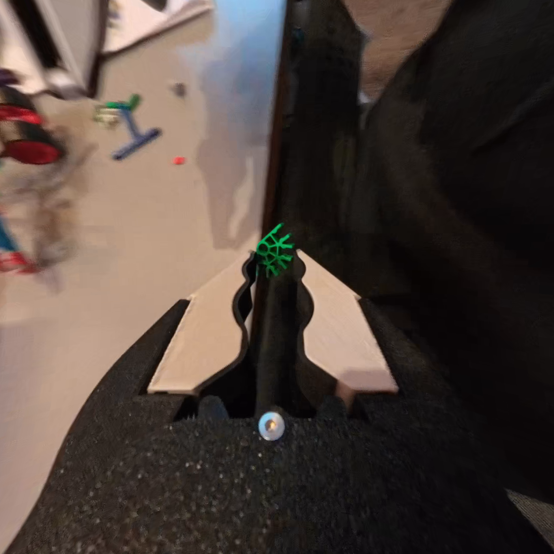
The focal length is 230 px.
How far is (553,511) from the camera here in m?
0.305

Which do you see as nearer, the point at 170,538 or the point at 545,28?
the point at 170,538

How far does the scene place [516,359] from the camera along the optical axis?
0.433 ft

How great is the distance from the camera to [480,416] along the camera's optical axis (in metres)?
0.194

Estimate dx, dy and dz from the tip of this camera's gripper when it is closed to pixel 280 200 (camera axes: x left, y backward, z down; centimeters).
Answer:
(-0.3, -4.4, -4.9)

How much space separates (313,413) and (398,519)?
0.151 meters

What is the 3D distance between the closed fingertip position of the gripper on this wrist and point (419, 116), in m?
0.136

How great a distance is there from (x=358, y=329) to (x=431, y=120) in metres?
0.154

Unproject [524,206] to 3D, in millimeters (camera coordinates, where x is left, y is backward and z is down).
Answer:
(-114, -108, -33)

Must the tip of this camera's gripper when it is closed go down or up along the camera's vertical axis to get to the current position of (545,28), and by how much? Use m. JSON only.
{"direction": "up", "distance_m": 0.082}

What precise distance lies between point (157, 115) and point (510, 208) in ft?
0.948

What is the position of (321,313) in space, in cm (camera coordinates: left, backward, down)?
(-1.7, -8.7, 1.4)

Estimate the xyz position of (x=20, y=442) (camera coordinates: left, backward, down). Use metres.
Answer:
(0.221, -0.201, 0.143)

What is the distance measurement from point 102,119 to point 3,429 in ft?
1.017

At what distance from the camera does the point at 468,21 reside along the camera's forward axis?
0.419ft

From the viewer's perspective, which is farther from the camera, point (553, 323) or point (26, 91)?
point (26, 91)

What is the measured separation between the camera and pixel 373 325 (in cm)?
8.2

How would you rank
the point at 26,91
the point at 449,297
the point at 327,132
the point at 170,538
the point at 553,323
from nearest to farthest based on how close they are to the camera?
the point at 170,538
the point at 553,323
the point at 449,297
the point at 327,132
the point at 26,91

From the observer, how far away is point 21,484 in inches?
7.60

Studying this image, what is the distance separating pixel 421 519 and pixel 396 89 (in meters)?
0.259

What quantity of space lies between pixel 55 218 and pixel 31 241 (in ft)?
0.115

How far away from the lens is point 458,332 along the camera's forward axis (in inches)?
6.27

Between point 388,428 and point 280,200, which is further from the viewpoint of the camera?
point 280,200

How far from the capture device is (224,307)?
0.089m

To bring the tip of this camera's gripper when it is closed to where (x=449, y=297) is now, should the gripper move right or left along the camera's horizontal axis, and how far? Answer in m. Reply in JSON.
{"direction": "right", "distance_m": 0.114}

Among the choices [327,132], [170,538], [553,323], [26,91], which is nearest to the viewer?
[170,538]

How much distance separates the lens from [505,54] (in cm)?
10.6
